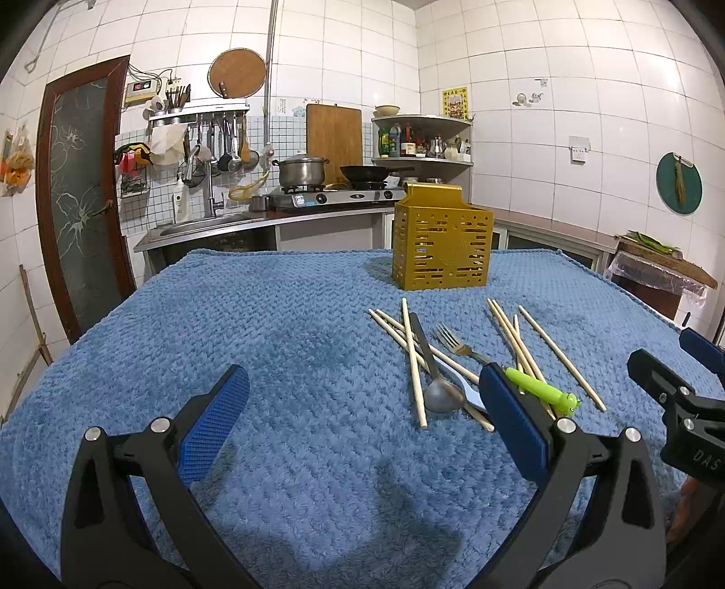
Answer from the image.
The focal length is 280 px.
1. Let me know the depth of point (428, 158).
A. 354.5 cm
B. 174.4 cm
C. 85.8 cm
B. 174.4 cm
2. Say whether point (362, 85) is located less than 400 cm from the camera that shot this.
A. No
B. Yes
B. Yes
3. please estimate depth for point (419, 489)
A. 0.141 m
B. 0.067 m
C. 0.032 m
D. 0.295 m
A. 0.141 m
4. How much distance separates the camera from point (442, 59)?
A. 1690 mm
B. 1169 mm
A. 1690 mm
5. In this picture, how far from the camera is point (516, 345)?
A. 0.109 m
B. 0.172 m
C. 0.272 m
C. 0.272 m
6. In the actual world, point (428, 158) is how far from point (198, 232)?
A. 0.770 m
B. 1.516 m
B. 1.516 m
